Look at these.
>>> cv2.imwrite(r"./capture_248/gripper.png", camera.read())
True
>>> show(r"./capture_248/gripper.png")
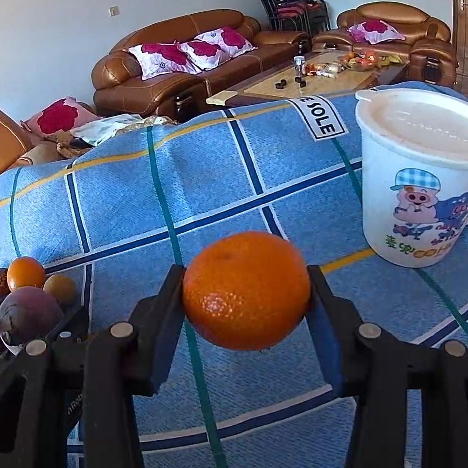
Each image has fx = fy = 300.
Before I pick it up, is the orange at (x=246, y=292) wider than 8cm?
no
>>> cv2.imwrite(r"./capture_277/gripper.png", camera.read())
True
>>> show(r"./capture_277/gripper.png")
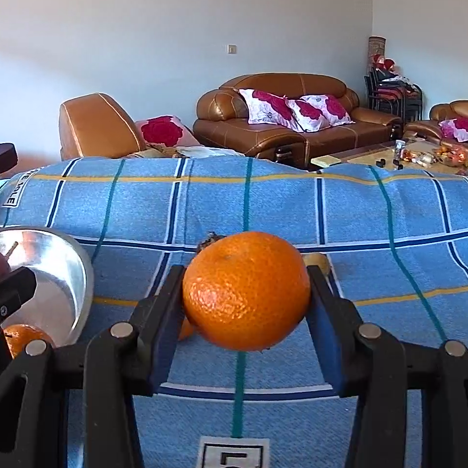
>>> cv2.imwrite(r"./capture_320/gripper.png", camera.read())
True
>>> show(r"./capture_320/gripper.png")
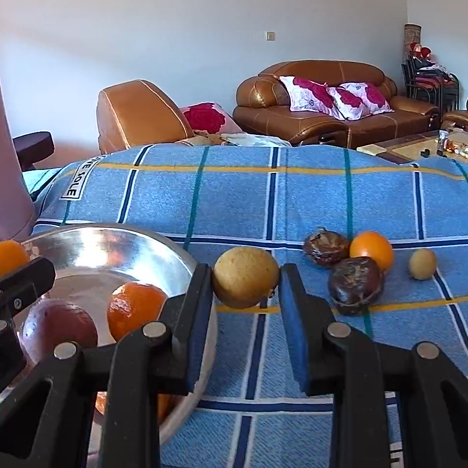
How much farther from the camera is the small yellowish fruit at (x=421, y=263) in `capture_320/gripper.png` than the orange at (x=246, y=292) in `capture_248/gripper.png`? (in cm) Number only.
12.9
